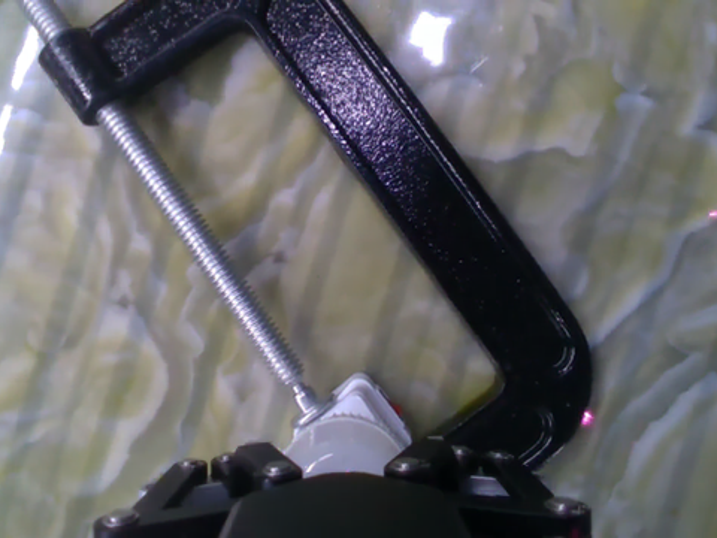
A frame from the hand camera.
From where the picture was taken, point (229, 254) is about 0.337 m away.
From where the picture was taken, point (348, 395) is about 0.302 m away.
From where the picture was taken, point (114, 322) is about 0.338 m away.
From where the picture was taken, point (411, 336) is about 0.335 m away.
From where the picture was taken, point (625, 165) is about 0.330 m away.
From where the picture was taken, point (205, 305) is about 0.337 m away.
